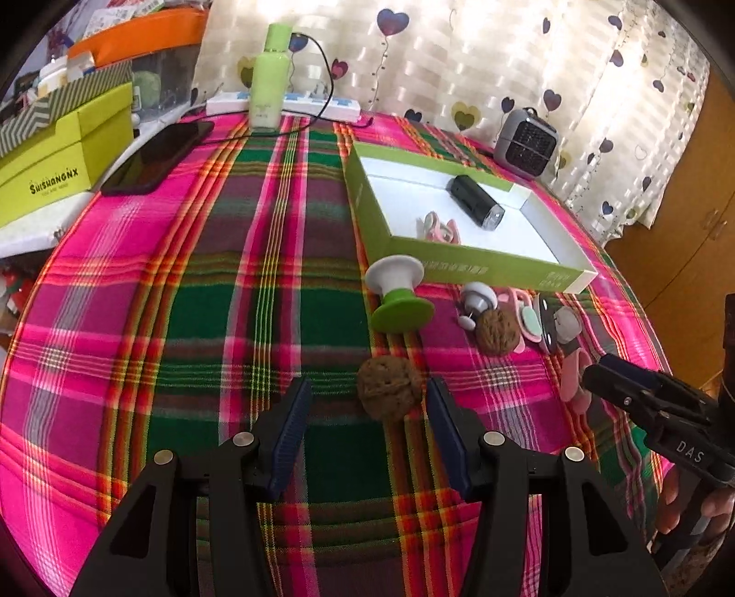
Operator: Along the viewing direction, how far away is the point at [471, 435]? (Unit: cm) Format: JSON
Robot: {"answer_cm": 7.7}
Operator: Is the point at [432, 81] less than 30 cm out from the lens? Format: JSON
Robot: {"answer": false}
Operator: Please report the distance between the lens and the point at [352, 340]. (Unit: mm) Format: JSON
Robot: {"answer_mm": 148}
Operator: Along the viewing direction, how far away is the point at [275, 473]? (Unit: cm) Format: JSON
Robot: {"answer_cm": 6.6}
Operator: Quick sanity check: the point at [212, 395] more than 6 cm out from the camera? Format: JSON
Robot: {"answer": true}
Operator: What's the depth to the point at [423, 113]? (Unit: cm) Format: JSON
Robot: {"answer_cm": 49.9}
